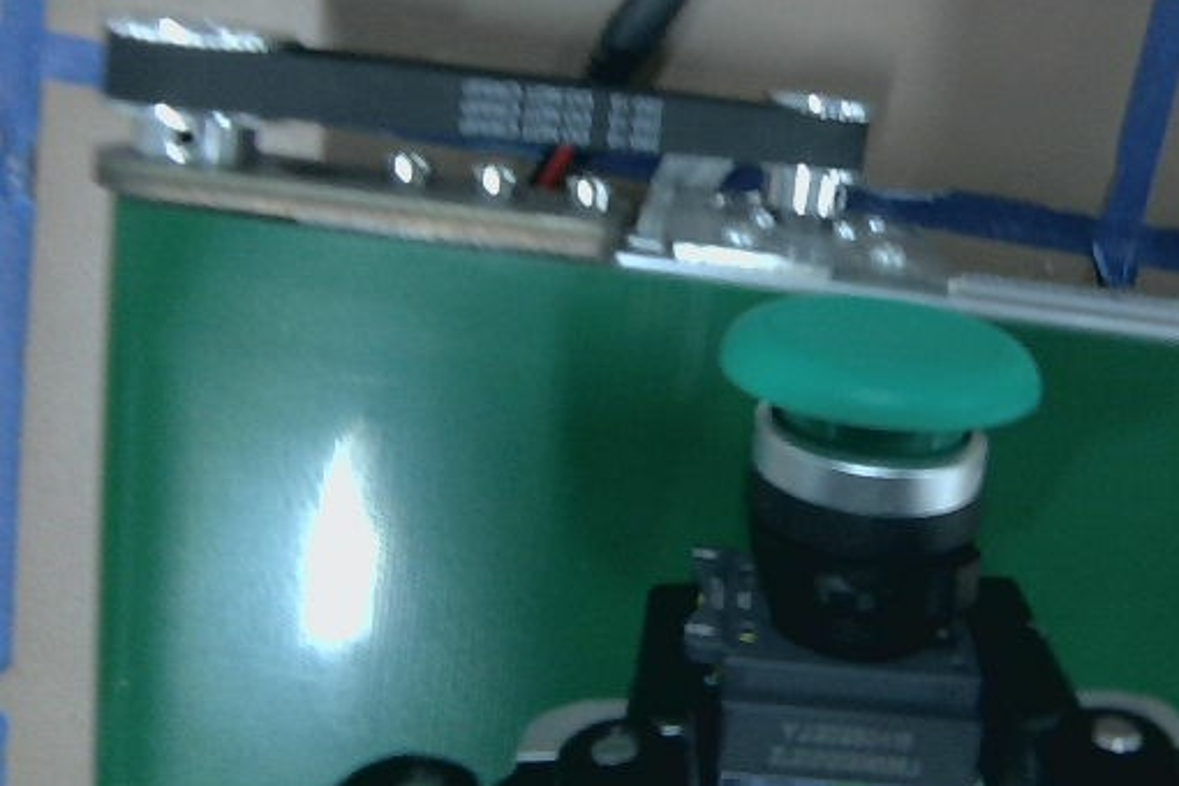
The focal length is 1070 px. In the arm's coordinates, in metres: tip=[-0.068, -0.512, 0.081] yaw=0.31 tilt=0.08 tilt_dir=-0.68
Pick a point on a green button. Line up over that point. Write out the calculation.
Green button: at (835, 359)
Spot straight below the gripper: (829, 645)
Gap right in the picture ≈ 0.000 m
Gap up in the picture ≈ 0.048 m
Picture right, in the arm's axes = (cos(yaw), sin(yaw)) = (cos(0.31), sin(0.31)) = (0.952, 0.305)
Picture up, in the arm's axes = (-sin(yaw), cos(yaw)) = (-0.305, 0.952)
Move = gap right × picture right + gap up × picture up = 0.000 × (0.952, 0.305) + 0.048 × (-0.305, 0.952) = (-0.015, 0.046) m
Goal = tip + move = (-0.068, -0.512) + (-0.015, 0.046) = (-0.083, -0.466) m
Length of the move = √((-0.015)² + 0.046²) = 0.048 m
Lined up before the move (within 0.02 m)? 0.048 ≥ 0.02, so no
